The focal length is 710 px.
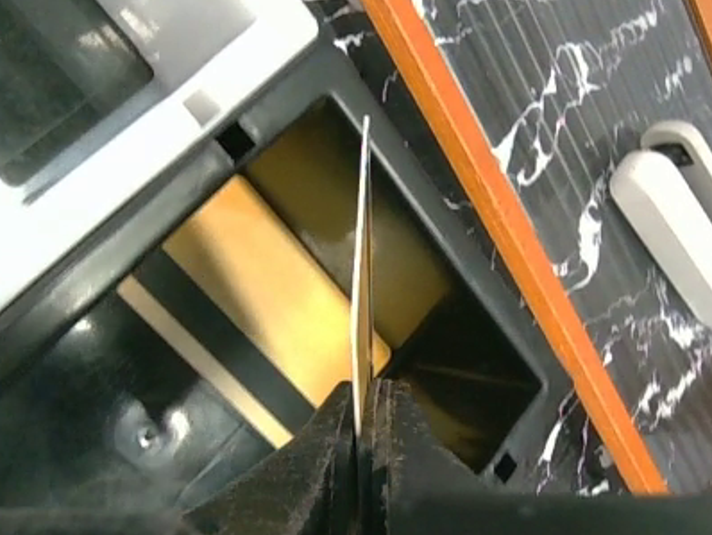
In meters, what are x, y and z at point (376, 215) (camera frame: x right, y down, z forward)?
(0.006, -0.014, 0.188)

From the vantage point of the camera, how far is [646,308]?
33.5 centimetres

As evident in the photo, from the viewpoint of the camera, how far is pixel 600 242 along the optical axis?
319 mm

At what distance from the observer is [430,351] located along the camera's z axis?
0.775 feet

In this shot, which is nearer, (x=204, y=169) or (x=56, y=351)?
(x=204, y=169)

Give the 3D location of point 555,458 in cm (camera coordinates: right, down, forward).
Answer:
(8.9, 8.5, 30.4)

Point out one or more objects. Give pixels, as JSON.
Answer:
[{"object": "thin card", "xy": [364, 253]}]

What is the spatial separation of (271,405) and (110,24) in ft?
0.41

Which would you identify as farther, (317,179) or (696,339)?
(696,339)

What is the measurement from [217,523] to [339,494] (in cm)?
3.5

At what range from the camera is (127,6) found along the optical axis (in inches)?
7.81

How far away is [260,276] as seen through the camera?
0.23m

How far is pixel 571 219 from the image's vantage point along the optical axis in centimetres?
31.0

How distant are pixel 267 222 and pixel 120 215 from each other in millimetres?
95

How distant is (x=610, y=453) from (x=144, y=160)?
242 mm

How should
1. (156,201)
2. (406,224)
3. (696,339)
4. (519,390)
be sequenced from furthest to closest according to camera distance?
(696,339)
(519,390)
(406,224)
(156,201)

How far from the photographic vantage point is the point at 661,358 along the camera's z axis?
0.34 metres

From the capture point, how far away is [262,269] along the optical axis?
0.768 feet
